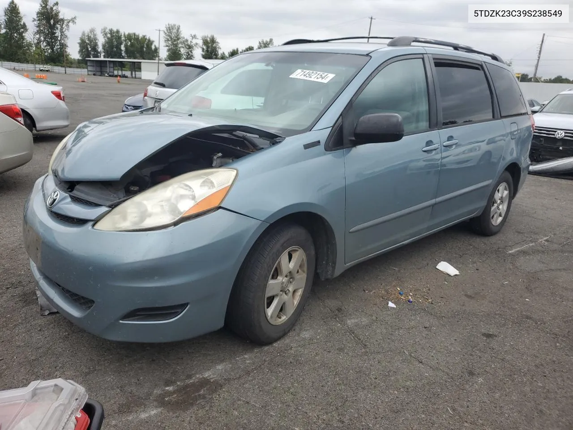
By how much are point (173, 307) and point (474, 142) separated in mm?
3080

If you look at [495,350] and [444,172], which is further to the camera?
[444,172]

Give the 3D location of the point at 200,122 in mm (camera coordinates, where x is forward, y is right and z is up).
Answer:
(2840, -521, 559)

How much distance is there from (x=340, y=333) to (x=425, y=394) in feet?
2.21

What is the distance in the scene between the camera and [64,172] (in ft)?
8.57

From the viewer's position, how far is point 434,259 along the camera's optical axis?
4348 mm

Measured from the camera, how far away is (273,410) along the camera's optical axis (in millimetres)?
2232

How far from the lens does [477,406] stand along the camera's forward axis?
2391 mm

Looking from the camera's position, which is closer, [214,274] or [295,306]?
[214,274]

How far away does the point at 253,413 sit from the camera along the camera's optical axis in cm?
221

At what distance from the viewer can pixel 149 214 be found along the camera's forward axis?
2.23 metres

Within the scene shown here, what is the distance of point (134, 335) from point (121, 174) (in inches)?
32.1

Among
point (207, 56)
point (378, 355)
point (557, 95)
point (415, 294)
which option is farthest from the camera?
point (207, 56)

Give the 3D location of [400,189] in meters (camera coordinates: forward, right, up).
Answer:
(3.37, 0.82, 0.18)

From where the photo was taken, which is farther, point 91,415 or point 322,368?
point 322,368

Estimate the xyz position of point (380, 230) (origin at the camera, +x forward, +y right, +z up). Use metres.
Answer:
(3.34, 0.67, -0.11)

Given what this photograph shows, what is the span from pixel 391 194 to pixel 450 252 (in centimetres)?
160

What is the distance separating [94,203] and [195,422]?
3.87ft

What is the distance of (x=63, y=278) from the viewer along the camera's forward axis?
2305 millimetres

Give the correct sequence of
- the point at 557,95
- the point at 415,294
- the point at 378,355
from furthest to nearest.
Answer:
the point at 557,95 > the point at 415,294 > the point at 378,355

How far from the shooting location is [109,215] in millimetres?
2264

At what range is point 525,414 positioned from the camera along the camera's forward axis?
7.75 feet

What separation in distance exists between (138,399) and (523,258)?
12.5 ft
